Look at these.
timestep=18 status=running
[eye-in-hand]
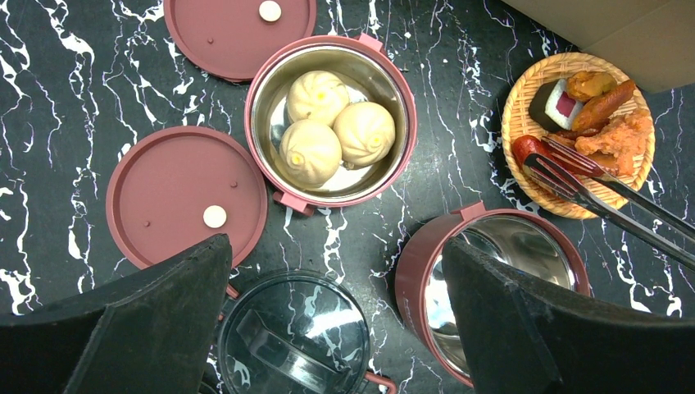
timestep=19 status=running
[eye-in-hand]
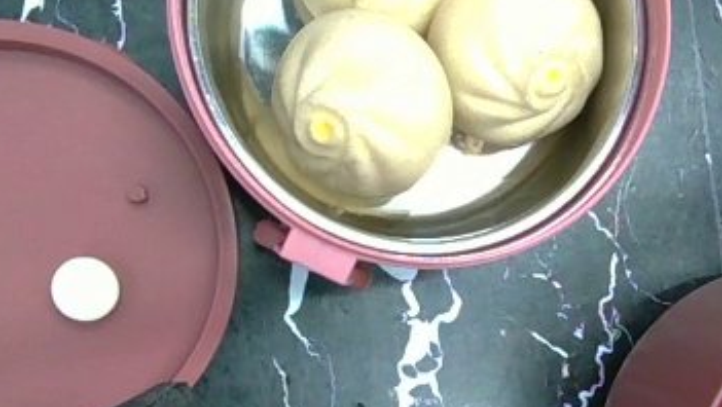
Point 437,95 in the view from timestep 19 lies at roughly 0.271 m from the camera.
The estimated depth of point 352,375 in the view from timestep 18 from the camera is 0.348 m.
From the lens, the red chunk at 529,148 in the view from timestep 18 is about 0.355 m away.
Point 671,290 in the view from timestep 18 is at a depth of 0.406 m.
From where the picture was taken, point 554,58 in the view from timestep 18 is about 0.372 m away.
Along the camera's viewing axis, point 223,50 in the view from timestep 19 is 0.281 m out.
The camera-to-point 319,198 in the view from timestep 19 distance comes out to 0.298 m.
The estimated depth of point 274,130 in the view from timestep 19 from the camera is 0.298 m.
